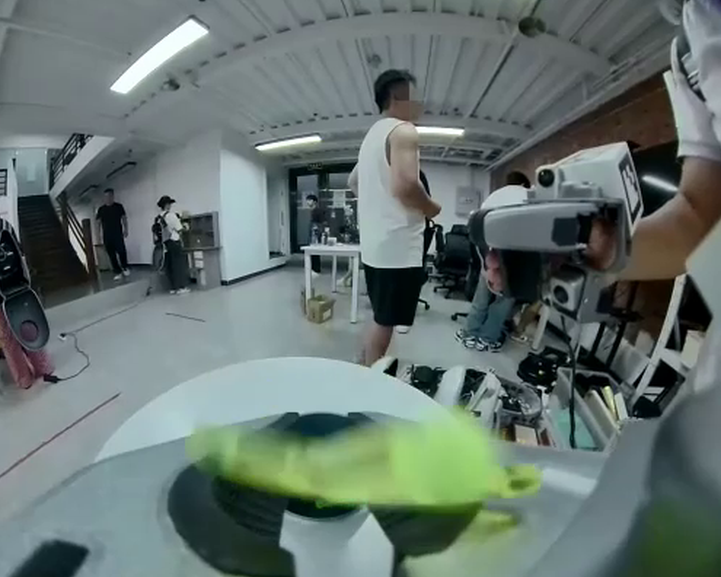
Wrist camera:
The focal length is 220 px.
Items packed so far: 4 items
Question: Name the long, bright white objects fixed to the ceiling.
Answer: ceiling lights

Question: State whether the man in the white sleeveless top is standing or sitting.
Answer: standing

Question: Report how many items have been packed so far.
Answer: 4 items

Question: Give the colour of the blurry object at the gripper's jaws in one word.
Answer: Green

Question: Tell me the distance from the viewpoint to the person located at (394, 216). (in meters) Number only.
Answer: 0.92

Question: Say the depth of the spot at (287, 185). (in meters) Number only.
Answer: 5.11

